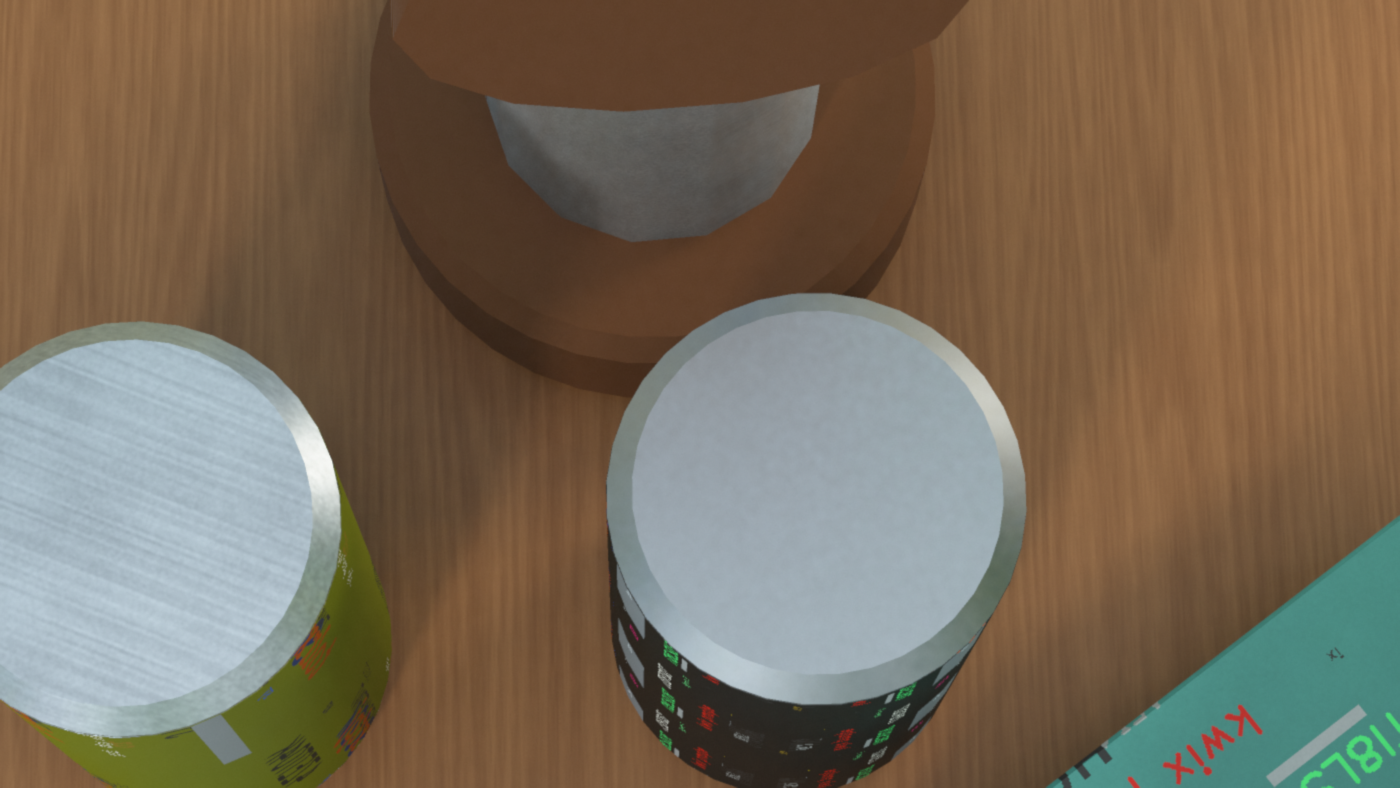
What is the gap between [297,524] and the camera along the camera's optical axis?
0.526 metres

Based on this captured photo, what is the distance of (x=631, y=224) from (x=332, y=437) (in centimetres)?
7.9

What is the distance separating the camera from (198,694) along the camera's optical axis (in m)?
0.520

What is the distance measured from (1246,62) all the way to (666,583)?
0.695 ft

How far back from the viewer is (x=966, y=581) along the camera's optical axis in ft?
1.725

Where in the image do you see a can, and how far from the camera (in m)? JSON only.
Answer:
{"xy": [180, 566], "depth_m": 0.524}

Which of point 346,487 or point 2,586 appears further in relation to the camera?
point 346,487

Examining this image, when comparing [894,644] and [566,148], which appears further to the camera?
[566,148]

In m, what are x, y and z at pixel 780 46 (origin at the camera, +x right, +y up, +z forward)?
(0.012, 0.050, 0.490)

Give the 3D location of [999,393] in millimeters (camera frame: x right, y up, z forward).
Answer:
(58, 0, 659)

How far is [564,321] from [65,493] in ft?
0.413

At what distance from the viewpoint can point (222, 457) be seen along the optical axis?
1.733 feet

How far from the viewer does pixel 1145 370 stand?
26.00 inches

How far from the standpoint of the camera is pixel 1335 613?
0.602 metres

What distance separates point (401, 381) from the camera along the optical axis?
0.657 metres

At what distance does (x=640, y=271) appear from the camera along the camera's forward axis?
24.68 inches

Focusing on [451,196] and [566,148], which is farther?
[451,196]

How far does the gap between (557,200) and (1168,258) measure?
0.127 meters
